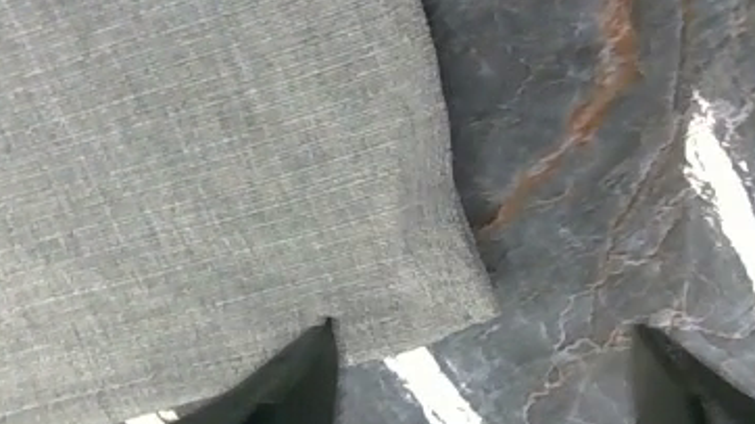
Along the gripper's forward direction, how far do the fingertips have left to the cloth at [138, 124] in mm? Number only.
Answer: 58
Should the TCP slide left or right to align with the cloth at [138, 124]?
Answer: left
